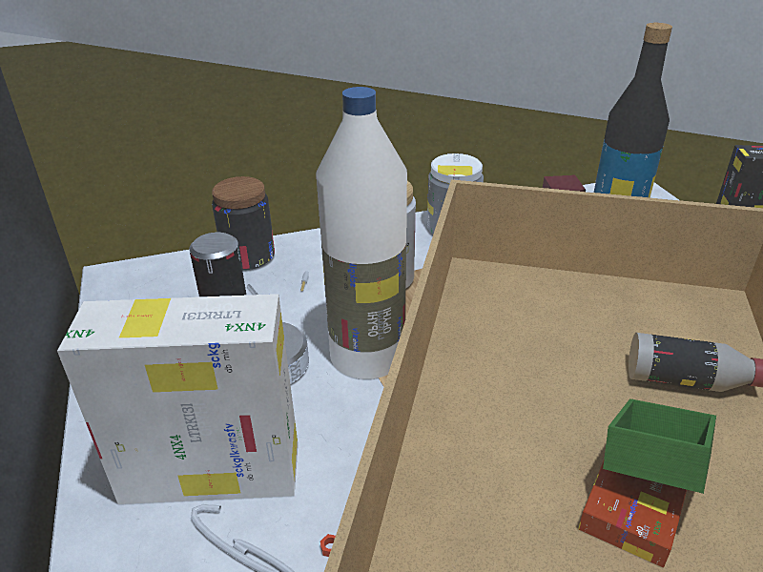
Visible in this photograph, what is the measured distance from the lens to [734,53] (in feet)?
9.326

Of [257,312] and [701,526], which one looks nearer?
[257,312]

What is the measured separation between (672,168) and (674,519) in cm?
253.6

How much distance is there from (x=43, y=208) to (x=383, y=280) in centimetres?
48.5

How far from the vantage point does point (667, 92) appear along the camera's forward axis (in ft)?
9.979

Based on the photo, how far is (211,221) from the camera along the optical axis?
2473 millimetres

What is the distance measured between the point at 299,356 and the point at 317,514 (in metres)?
0.184

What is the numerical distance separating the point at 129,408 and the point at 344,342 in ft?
0.807

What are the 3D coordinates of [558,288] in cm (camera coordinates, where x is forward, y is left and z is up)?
(87.1, -23.3, -0.3)

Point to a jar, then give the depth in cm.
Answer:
(245,218), 86.9 cm

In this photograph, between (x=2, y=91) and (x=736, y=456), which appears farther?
(x=2, y=91)

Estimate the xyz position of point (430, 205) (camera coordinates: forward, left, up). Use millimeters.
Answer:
(962, -72, 117)

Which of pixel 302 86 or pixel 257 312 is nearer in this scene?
pixel 257 312

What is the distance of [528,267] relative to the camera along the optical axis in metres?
0.912

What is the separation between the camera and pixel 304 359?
737mm

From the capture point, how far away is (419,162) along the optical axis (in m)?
2.865

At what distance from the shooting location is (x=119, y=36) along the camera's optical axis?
13.965 feet

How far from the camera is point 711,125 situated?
9.961ft
